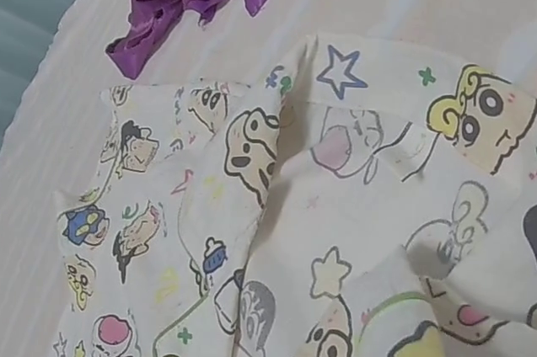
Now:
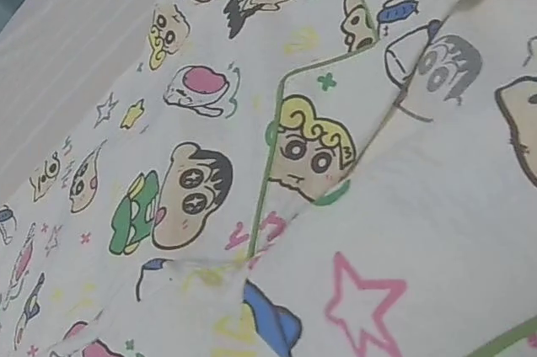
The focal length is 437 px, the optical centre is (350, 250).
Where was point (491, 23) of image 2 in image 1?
[283, 251]
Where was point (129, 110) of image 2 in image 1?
[76, 351]
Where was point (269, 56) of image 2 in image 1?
[149, 304]
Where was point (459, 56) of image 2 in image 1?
[258, 305]
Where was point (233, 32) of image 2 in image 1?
[123, 276]
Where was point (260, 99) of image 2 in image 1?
[150, 352]
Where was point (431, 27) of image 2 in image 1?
[236, 277]
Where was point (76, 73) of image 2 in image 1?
[33, 302]
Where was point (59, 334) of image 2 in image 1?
out of view
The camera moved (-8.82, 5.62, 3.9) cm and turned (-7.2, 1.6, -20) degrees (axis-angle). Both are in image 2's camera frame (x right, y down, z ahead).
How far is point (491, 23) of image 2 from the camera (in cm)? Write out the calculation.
In image 1: (283, 251)
Lens distortion: too large to triangulate
Estimated depth ≈ 15.7 cm
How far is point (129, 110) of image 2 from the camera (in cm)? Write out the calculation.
In image 1: (76, 351)
Lens distortion: too large to triangulate
Estimated depth ≈ 27.2 cm
